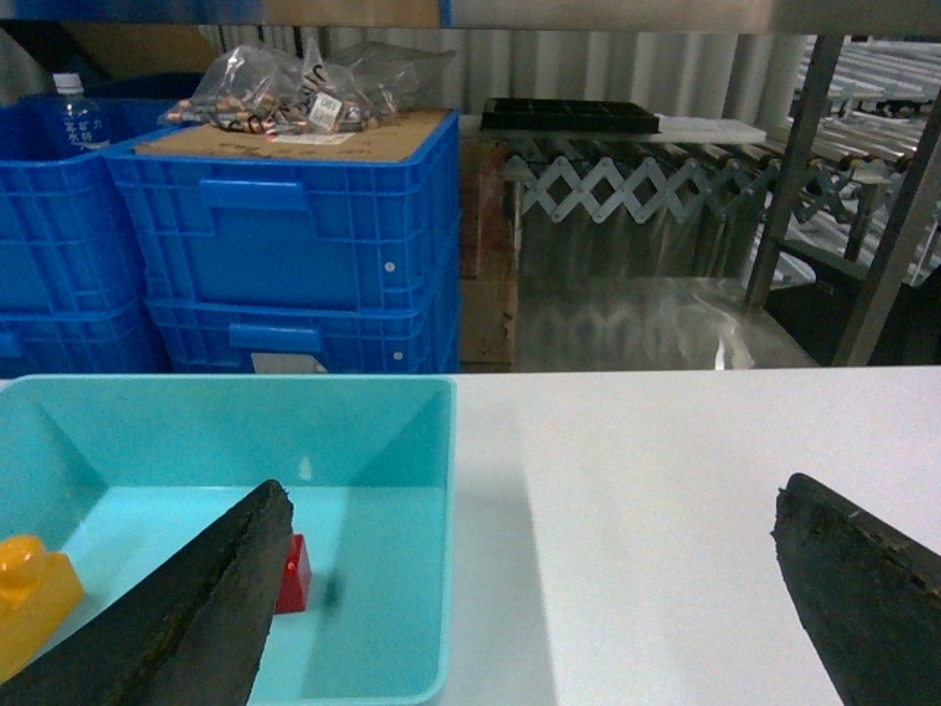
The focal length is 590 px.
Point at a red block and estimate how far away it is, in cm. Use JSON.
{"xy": [296, 575], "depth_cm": 35.6}
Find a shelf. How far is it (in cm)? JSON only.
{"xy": [896, 250], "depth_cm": 96.8}
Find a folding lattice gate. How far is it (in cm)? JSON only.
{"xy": [662, 183], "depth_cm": 148.4}
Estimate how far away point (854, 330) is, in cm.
103.5
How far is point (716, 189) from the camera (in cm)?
150.5
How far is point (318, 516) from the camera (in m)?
0.439
